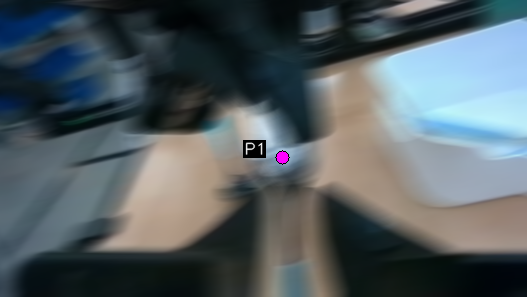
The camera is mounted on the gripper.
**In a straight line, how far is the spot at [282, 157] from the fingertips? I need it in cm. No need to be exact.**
2

